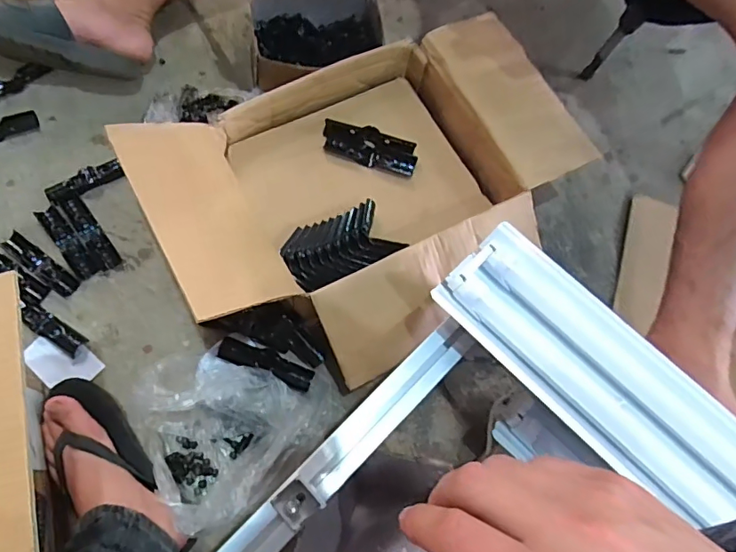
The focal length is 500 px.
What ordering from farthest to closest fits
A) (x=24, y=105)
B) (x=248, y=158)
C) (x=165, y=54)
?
(x=165, y=54)
(x=24, y=105)
(x=248, y=158)

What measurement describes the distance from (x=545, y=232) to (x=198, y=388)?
22.21 inches

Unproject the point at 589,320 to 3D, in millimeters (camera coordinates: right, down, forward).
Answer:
(216, 45, 527)

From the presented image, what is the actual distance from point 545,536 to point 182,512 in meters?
0.454

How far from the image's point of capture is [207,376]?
58.5 centimetres

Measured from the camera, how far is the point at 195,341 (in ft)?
2.151

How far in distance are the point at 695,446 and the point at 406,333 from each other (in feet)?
0.966

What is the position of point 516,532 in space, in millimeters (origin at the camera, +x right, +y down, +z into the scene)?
(56, 100, 200)

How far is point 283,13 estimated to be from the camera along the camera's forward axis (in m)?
0.828

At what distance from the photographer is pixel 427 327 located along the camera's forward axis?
0.625 metres

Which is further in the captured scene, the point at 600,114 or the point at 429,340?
the point at 600,114

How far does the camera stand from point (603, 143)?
89.2 centimetres

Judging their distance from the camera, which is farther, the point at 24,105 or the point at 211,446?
the point at 24,105

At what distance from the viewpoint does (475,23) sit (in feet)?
2.359

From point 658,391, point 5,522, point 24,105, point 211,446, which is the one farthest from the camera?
point 24,105

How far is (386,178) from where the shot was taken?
705 mm

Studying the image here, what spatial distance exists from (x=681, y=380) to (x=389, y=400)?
27.6 centimetres

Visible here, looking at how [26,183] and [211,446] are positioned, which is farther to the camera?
[26,183]

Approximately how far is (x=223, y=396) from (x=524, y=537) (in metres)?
0.467

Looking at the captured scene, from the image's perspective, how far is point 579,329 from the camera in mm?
526

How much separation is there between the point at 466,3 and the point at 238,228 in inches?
26.57

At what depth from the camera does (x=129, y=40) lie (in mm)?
752

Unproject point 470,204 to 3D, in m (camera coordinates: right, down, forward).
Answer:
(0.134, -0.096, 0.701)
